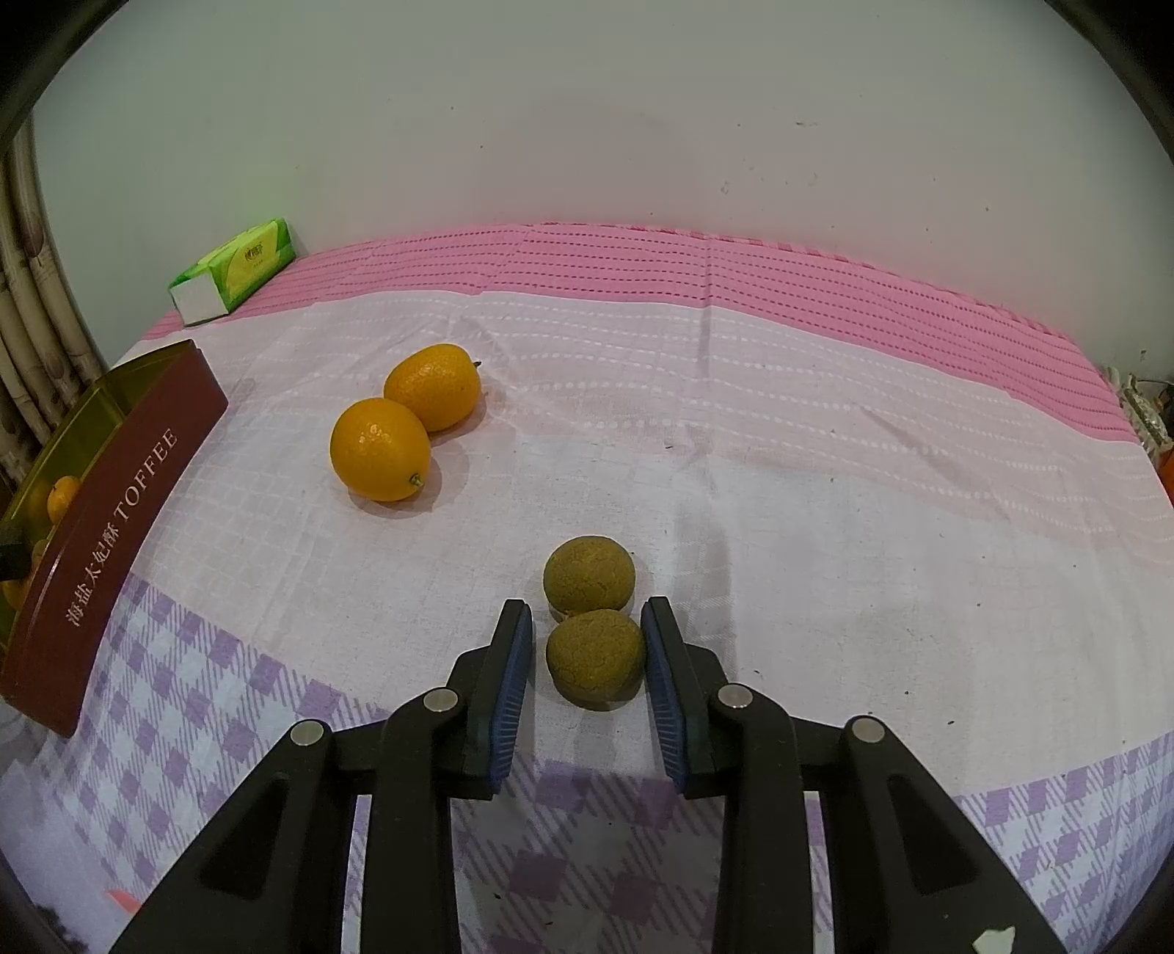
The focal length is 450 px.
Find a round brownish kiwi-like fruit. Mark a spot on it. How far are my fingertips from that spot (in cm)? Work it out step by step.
Where the fingertips would meet: at (588, 622), depth ≈ 12.9 cm
Round brownish kiwi-like fruit: at (588, 574), depth ≈ 11.7 cm
Forward = object depth - fingertip depth = 11.7 - 12.9 = -1.2 cm
Right of the fingertips ≈ 0.0 cm
Down from the fingertips ≈ -1.6 cm
Distance = √(forward² + right² + down²) = √((-1.2)² + 0.0² + (-1.6)²) = 2.0 cm
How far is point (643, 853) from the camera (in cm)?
8.4
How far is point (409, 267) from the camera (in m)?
0.315
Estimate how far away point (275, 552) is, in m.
0.144
